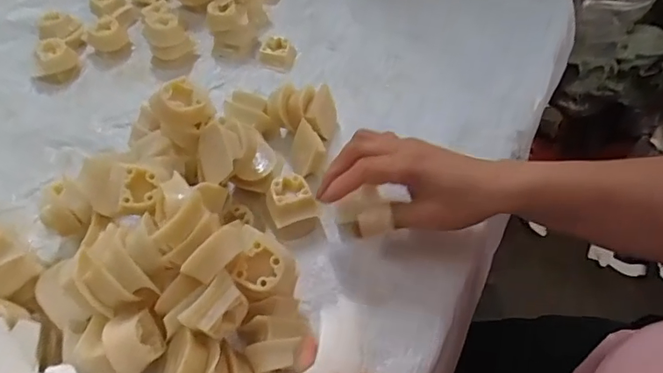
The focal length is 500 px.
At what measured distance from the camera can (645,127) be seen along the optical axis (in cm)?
127.8

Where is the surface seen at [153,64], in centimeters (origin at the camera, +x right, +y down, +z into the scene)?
(-19.5, -13.4, 54.7)

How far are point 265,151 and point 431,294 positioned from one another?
7.07 inches

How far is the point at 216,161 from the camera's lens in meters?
0.390

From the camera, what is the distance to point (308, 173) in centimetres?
43.8

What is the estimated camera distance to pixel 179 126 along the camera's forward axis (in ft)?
1.298

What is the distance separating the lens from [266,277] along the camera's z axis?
324 millimetres

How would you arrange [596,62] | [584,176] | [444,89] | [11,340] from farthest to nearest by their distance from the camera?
[596,62]
[444,89]
[584,176]
[11,340]

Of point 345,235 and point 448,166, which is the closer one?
point 448,166

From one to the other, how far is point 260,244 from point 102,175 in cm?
14.4

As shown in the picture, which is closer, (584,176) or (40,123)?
(584,176)

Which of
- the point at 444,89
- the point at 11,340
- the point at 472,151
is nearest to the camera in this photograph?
the point at 11,340

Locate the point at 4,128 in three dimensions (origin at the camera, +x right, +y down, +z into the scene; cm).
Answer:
(-32.6, -5.8, 49.7)

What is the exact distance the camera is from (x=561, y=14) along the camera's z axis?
60.7 cm

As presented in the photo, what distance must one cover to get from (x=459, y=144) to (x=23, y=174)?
1.332ft

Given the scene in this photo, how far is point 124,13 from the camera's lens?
601 millimetres

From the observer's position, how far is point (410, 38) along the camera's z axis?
564mm

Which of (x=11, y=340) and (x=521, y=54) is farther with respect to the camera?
(x=521, y=54)

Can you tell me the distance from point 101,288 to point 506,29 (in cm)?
50.8

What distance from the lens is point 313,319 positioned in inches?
14.55

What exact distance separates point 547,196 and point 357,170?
0.441 ft

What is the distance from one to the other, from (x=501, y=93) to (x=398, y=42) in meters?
0.126

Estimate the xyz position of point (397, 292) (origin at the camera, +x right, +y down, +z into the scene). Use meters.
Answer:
(0.051, 0.082, 0.387)
